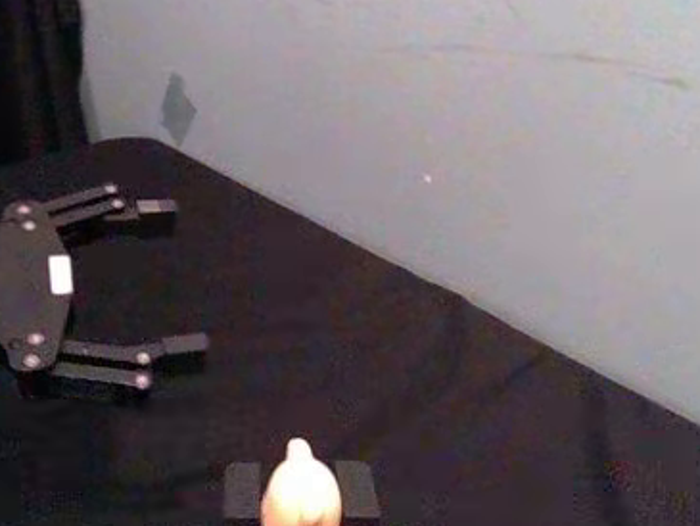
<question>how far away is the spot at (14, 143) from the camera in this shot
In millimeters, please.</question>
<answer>874 millimeters.</answer>
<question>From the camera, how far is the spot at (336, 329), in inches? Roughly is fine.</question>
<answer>19 inches.</answer>
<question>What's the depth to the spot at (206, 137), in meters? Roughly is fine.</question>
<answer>0.73 meters.</answer>
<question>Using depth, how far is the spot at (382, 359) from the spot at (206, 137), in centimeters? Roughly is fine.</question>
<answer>35 centimeters.</answer>
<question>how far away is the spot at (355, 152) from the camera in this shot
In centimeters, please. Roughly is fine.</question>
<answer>57 centimeters.</answer>
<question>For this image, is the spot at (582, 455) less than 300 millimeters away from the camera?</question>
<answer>Nope.</answer>
